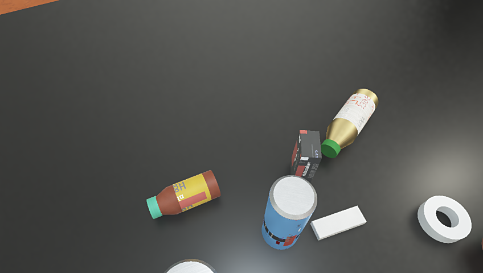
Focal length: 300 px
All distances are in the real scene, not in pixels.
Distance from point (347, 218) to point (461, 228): 15.9 cm
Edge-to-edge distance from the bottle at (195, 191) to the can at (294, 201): 7.3 cm
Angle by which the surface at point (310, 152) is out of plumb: 90°
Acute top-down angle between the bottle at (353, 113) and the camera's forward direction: 36°
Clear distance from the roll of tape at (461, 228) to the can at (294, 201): 18.5 cm
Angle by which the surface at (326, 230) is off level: 0°
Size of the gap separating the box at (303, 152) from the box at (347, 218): 5.4 cm
